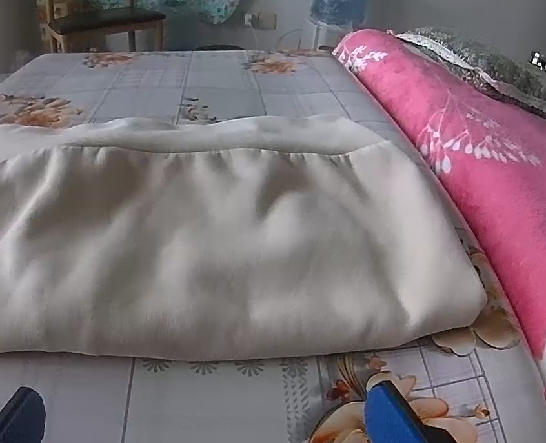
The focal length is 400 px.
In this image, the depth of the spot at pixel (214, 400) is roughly 18 centimetres.
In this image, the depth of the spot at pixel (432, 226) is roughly 26 centimetres.
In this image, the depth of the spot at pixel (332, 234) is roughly 26 centimetres.
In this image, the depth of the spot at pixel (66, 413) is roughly 16 centimetres.
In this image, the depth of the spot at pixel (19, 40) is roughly 152 centimetres.
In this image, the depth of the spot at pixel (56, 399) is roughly 16 centimetres.
